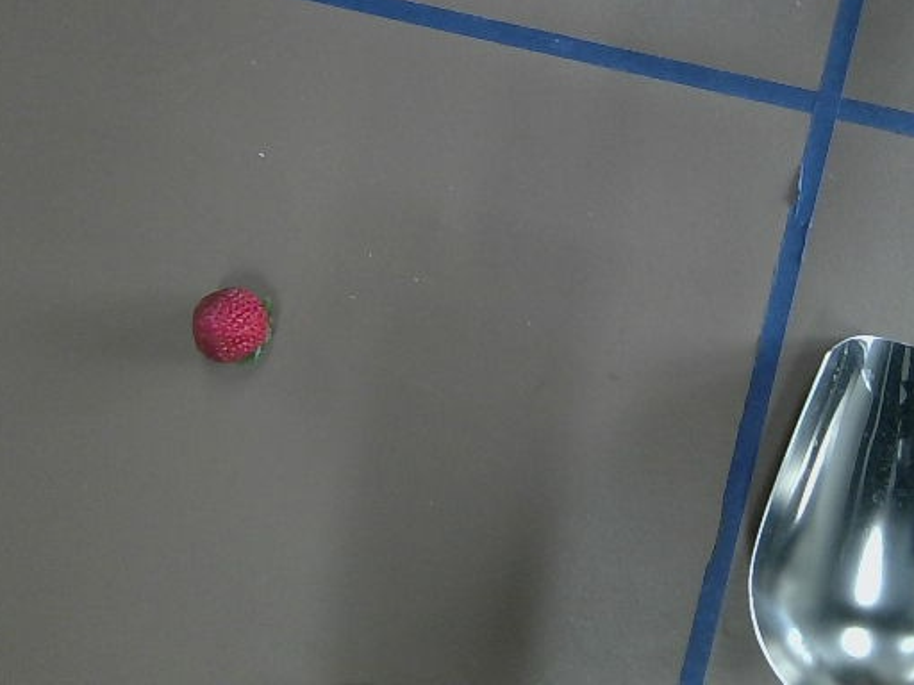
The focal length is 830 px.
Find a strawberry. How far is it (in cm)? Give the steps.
Position in the image: (231, 327)
Endpoints: (232, 288), (232, 363)
Span in pixels = 363 − 288 = 75 px
Real span ≈ 3.2 cm
Distance from the camera = focal length × real span ÷ span in pixels = 830 × 3.2 ÷ 75 = 35.4 cm
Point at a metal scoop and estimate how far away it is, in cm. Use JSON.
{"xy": [880, 527], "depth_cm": 33.0}
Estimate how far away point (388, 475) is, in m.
0.362
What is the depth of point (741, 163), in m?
0.363
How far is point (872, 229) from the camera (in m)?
0.358
